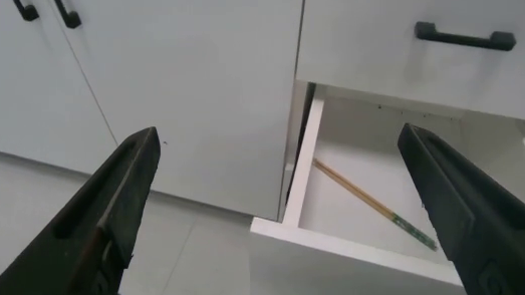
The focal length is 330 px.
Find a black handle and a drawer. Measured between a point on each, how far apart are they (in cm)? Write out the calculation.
Black handle: pixel (502, 41), depth ≈ 33.7 cm
Drawer: pixel (363, 55), depth ≈ 39.8 cm
Gap across the image ≈ 12.8 cm
Depth gap = 39.8 - 33.7 = 6.1 cm
Total distance = sqrt(gap across the image^2 + depth gap^2) = sqrt(12.8^2 + 6.1^2) = 14.2 cm
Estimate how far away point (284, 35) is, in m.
0.401
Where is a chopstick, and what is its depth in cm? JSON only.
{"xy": [385, 212], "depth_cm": 52.1}
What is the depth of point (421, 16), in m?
0.346
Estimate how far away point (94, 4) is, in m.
0.441
